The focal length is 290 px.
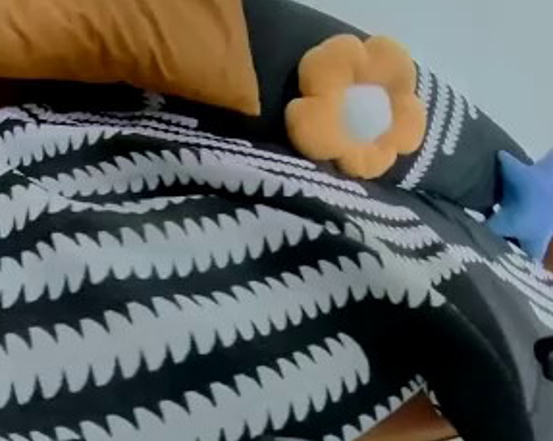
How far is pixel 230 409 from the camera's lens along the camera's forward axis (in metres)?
0.161

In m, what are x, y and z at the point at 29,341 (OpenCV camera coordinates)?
(-0.143, 0.067, 0.120)

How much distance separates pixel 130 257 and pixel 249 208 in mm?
111

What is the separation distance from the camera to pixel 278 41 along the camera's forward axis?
22.22 inches

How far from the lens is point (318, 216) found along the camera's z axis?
272mm

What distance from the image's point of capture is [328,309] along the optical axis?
24.1cm

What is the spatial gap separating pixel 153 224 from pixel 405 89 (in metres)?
0.634

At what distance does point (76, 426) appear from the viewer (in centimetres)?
11.1

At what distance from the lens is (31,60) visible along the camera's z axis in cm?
22.9

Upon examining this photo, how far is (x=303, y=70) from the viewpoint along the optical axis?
567mm

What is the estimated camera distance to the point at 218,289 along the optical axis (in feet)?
0.677

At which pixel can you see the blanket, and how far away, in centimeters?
(166, 295), 18.2 centimeters

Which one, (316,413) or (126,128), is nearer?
(316,413)

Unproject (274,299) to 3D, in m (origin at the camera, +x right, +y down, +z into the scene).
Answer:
(0.000, 0.060, 0.224)

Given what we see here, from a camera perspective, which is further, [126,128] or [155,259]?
[126,128]

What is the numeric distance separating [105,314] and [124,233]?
0.214 ft

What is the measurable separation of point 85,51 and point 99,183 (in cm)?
16.5

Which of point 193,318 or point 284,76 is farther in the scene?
point 284,76
